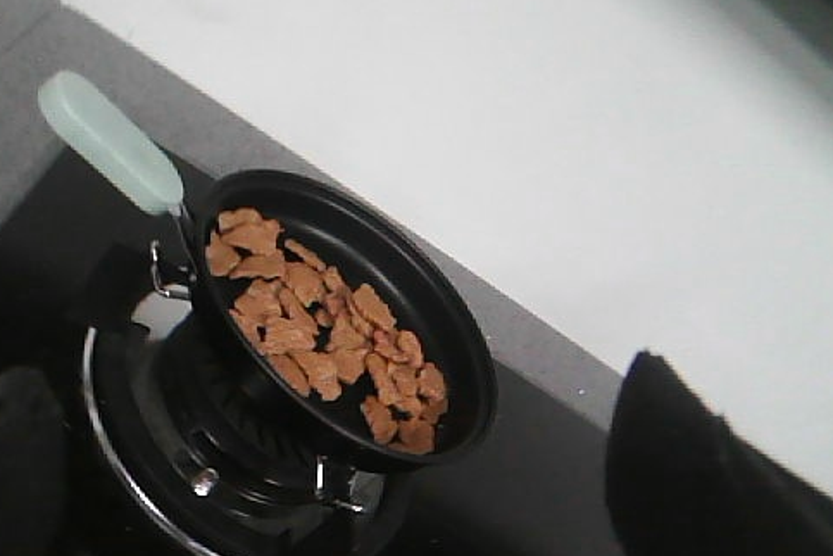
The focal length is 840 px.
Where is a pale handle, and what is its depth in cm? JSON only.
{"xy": [78, 111], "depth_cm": 29.4}
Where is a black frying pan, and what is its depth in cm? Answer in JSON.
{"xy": [328, 220], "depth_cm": 43.9}
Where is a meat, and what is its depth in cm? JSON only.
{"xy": [225, 258], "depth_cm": 37.4}
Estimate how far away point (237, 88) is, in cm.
61.2
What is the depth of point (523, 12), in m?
0.566
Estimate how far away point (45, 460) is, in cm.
9.6
